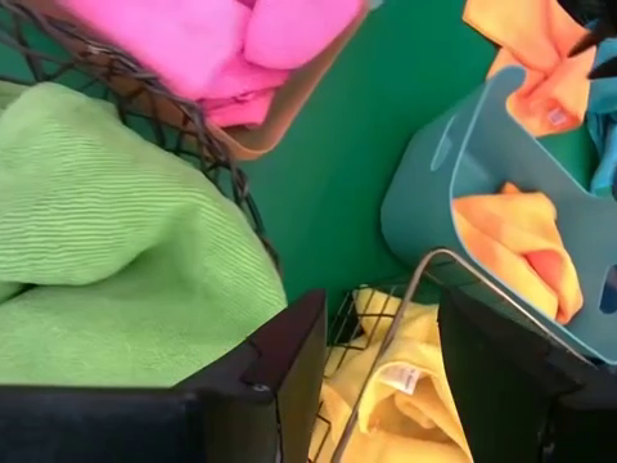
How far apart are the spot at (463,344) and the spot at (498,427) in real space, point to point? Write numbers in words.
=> Two centimetres.
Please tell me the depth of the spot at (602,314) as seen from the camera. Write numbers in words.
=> Forty-three centimetres.
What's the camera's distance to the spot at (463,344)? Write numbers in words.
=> Eight centimetres.
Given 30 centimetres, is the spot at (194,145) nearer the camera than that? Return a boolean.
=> True
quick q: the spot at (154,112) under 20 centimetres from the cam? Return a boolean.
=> False
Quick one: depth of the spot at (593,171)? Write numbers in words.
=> Fifty-eight centimetres.
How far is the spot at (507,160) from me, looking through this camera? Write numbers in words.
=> Forty-five centimetres.
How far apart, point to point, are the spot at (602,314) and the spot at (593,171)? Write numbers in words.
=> Twenty-six centimetres.
